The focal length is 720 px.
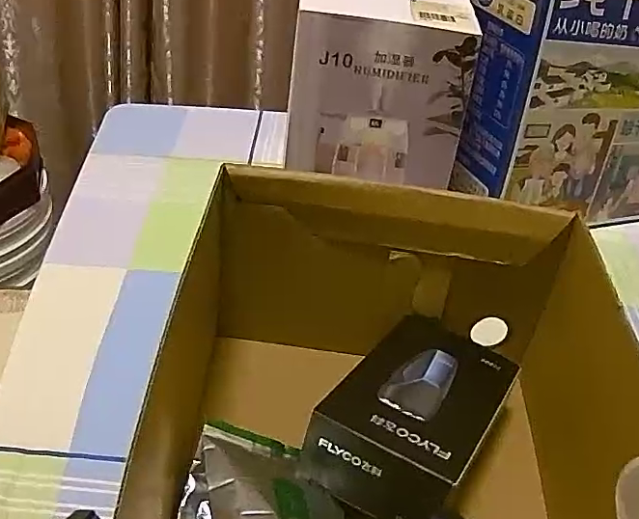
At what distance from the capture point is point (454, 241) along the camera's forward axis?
41.4 cm

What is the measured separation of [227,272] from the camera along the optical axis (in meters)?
0.44

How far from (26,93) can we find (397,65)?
1322 mm

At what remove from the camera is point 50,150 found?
5.402 ft

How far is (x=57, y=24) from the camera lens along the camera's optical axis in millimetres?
1507

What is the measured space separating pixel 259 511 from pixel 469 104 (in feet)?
1.28

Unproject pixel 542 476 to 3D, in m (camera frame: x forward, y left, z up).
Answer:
(0.399, -0.134, -0.125)

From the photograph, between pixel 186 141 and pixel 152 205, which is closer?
pixel 152 205

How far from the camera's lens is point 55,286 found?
1.626 ft

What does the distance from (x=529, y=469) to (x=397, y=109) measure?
0.909 feet

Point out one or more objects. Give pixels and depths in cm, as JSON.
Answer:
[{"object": "black carton", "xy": [410, 420], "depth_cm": 35.4}]

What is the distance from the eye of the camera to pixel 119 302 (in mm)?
489

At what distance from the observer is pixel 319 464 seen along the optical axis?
0.35m

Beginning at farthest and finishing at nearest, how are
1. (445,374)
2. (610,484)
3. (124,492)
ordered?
(445,374), (610,484), (124,492)

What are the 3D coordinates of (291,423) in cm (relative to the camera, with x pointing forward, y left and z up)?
(41.8, 1.7, -9.6)

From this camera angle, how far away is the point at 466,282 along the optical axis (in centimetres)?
43.3

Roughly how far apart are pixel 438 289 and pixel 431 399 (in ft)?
0.28

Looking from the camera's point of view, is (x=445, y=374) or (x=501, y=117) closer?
(x=445, y=374)
